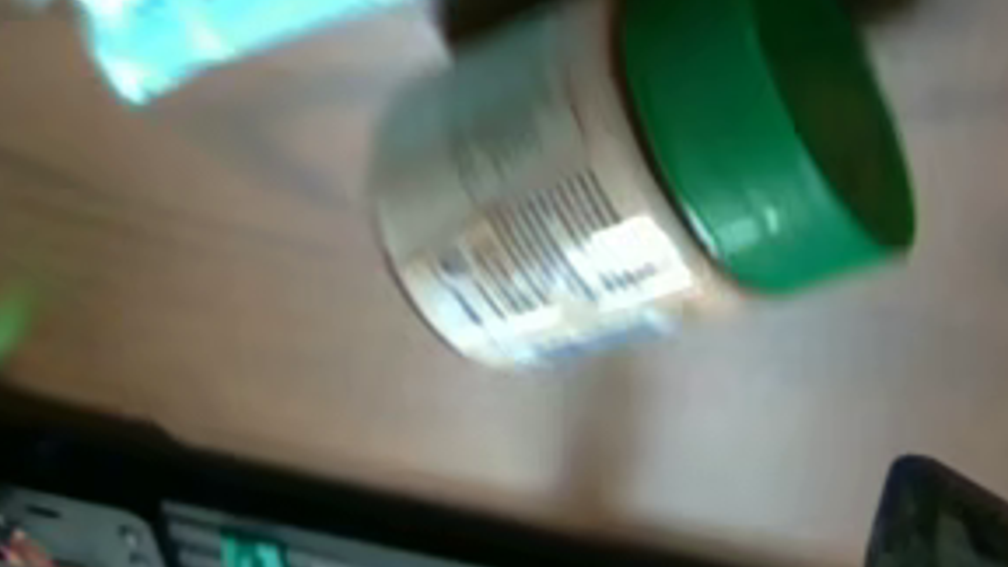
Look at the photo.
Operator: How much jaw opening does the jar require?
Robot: 60 millimeters
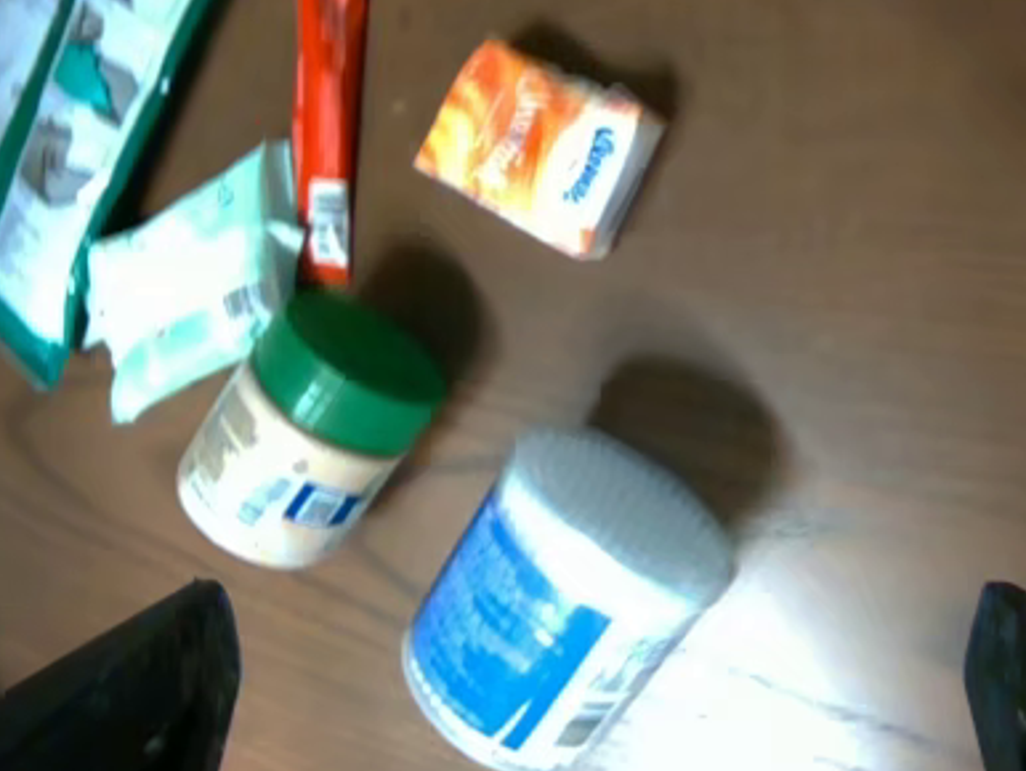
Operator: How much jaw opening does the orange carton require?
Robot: 50 millimeters
